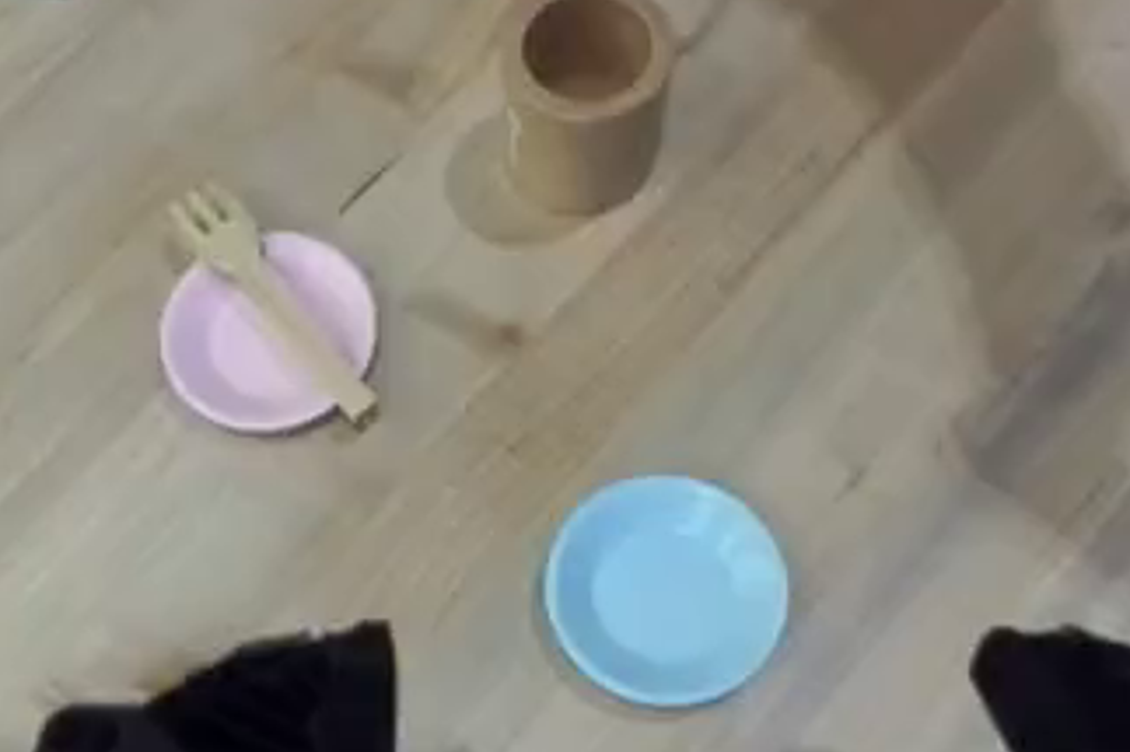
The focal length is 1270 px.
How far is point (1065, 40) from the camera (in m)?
0.480
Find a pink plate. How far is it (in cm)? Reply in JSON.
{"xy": [236, 376], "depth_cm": 46.7}
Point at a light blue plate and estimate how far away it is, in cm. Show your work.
Position in the image: (669, 578)
Endpoints: (544, 591), (788, 591)
Size in pixels = 788 - 544 = 244 px
Physical size ≈ 8.0 cm
Depth = focal length · physical size / size in pixels = 1270 · 8.0 / 244 = 41.6 cm
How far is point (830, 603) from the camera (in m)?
0.426
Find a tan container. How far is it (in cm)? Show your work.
Position in the image: (592, 54)
Endpoints: (509, 97), (662, 97)
Size in pixels = 662 - 509 = 153 px
Physical size ≈ 5.1 cm
Depth = focal length · physical size / size in pixels = 1270 · 5.1 / 153 = 42.3 cm
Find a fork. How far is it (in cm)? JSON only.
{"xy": [211, 218], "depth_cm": 46.9}
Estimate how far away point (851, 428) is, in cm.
44.3
